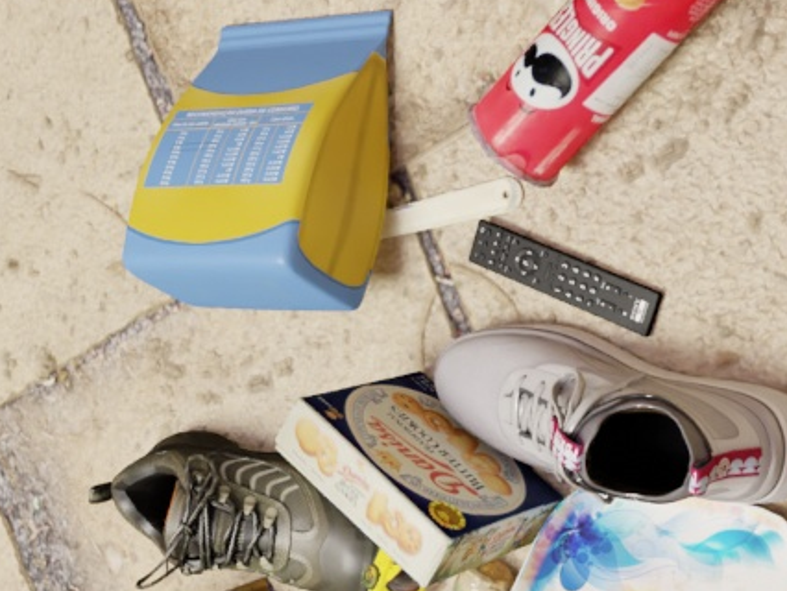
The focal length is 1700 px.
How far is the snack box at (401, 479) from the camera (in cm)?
111.8
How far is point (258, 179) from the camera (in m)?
1.12
